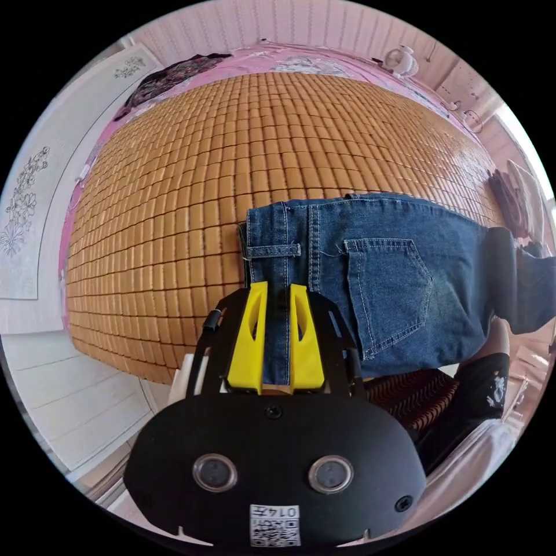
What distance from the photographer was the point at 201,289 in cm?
21.9

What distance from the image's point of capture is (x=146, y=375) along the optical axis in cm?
22.2

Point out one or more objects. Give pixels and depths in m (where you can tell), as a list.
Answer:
- tan woven bamboo mat (191, 191): 0.226 m
- blue denim jeans (376, 272)

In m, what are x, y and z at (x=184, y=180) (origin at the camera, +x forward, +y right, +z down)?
(0.230, -0.172, -0.185)

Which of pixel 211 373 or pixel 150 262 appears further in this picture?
pixel 150 262

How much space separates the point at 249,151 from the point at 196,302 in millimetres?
275

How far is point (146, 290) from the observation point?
223 millimetres

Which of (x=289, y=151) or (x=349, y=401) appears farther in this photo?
(x=289, y=151)

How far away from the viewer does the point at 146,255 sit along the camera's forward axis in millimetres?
225

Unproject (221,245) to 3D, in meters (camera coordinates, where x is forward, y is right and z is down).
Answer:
(0.222, -0.083, -0.054)

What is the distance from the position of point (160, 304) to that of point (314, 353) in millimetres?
258

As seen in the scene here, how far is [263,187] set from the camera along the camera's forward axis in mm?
222

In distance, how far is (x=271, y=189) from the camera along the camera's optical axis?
0.221 metres

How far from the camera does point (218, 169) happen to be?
22.9 cm

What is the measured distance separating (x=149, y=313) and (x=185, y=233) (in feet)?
0.490

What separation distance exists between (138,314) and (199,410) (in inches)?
11.32

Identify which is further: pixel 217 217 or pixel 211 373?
pixel 217 217

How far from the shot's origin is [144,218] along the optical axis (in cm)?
22.8
